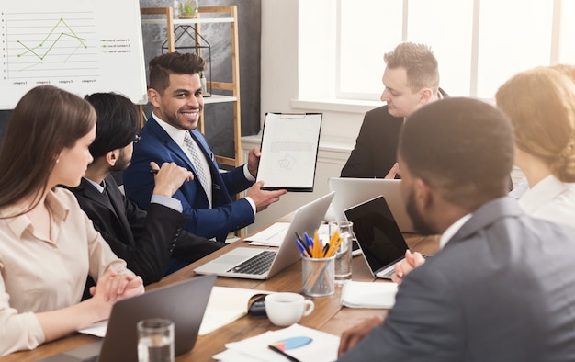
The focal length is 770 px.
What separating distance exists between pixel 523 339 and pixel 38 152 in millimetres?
1266

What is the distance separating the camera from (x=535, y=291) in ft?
3.72

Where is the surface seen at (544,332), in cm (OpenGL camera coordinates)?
(38, -22, -113)

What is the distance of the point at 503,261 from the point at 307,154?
211 cm

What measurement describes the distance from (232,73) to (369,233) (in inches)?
103

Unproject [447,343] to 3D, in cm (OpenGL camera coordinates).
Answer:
(23, -23, -112)

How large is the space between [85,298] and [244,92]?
2890mm

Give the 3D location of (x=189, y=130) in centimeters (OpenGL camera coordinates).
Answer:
(-42, 22, -332)

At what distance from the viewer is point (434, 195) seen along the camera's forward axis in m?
1.27

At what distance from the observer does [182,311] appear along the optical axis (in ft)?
5.10

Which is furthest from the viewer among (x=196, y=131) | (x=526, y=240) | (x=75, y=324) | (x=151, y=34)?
(x=151, y=34)

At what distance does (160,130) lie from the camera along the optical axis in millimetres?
3156

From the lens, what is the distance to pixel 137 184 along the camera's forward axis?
9.96 feet

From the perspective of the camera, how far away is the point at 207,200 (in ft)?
10.6

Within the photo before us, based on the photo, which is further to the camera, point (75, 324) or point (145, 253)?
point (145, 253)

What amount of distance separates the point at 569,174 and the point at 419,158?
2.99 ft

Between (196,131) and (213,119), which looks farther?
(213,119)

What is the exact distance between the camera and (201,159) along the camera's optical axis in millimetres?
3328

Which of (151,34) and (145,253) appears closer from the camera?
(145,253)

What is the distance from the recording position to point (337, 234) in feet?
6.65

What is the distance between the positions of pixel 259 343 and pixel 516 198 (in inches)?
52.4

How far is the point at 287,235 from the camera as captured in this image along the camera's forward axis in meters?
2.13

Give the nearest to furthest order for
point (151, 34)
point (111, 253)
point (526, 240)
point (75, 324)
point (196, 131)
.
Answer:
1. point (526, 240)
2. point (75, 324)
3. point (111, 253)
4. point (196, 131)
5. point (151, 34)
